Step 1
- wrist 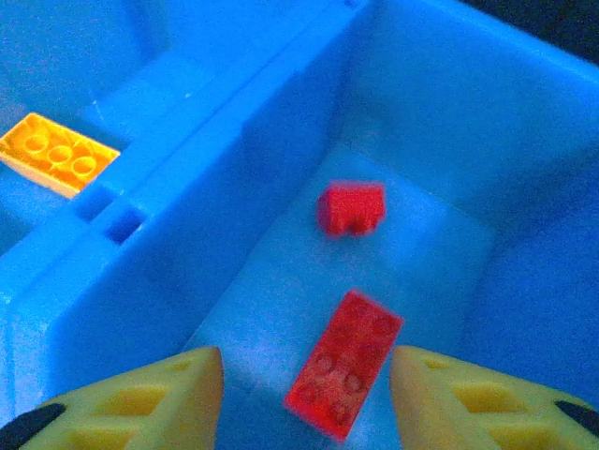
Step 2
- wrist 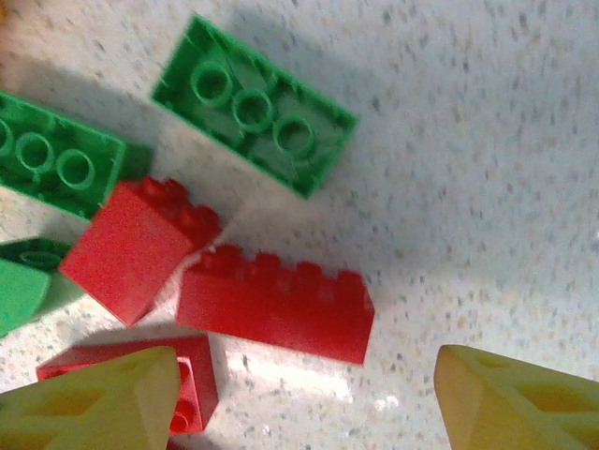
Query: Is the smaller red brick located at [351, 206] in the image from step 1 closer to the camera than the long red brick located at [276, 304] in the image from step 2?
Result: no
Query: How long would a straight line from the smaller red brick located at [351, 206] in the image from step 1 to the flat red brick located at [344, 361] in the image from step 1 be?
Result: 3.3 inches
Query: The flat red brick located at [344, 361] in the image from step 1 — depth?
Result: 6.9 inches
